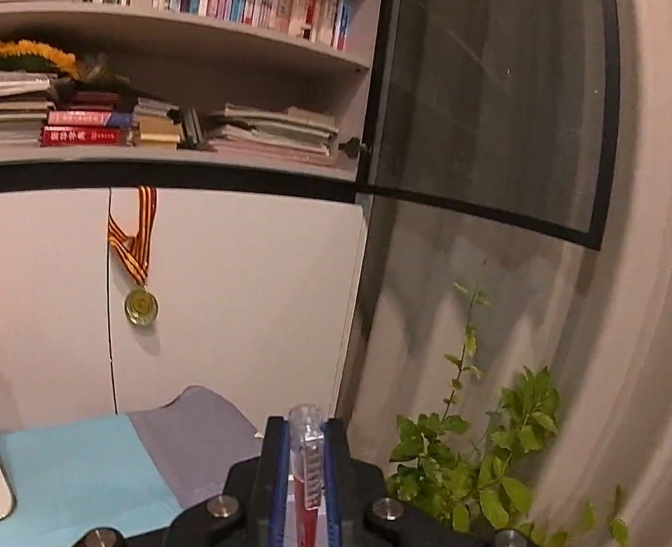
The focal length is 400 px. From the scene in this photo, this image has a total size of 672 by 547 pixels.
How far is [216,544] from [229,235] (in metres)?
0.669

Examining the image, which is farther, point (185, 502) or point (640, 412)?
point (640, 412)

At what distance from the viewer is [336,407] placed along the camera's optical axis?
98.7cm

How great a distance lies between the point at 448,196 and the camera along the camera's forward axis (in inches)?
28.38

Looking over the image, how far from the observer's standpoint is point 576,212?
0.525 metres

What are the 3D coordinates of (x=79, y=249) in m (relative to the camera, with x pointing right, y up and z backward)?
(-0.406, 0.052, -0.540)

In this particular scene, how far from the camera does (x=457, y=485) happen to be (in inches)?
23.52

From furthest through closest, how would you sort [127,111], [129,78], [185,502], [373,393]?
[373,393], [129,78], [127,111], [185,502]

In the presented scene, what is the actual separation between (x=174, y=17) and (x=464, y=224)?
674mm

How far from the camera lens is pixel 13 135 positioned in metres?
0.469

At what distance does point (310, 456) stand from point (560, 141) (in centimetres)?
63.1

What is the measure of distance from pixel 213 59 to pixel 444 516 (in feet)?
3.507

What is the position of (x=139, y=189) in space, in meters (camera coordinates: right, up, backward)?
(-0.313, 0.145, -0.580)

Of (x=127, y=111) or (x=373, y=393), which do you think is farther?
(x=373, y=393)

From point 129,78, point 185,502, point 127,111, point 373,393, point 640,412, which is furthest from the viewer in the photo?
point 373,393

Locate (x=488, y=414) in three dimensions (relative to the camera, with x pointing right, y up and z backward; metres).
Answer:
(0.298, -0.260, -0.687)

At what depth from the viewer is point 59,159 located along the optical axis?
1.634ft

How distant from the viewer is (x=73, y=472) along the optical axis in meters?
0.345

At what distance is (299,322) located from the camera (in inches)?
33.05

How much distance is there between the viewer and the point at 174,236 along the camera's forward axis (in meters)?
0.636

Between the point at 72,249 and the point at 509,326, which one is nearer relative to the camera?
the point at 72,249

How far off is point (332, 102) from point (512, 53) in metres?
0.459

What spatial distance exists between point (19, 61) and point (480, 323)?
3.305 ft
